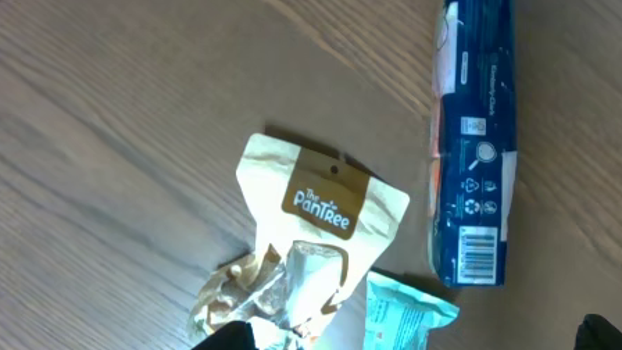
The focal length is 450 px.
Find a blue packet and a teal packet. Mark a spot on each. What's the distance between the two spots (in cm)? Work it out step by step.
Blue packet: at (474, 75), depth ≈ 36.7 cm
Teal packet: at (406, 311), depth ≈ 39.3 cm
Difference across the image ≈ 20.6 cm
Depth difference = 39.3 - 36.7 = 2.6 cm
Distance = √(difference across the image² + depth difference²) = √(20.6² + 2.6²) = 20.8 cm
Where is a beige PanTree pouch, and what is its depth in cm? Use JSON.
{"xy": [325, 209], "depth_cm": 38.6}
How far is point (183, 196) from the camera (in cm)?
41.8
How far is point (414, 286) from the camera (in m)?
0.432
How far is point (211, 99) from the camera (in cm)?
42.0
